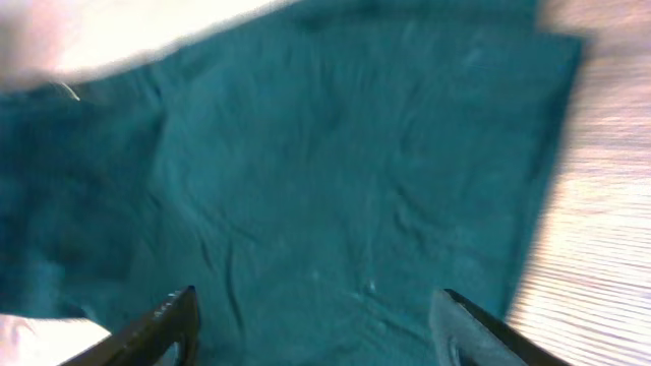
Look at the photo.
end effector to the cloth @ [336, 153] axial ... 13 cm
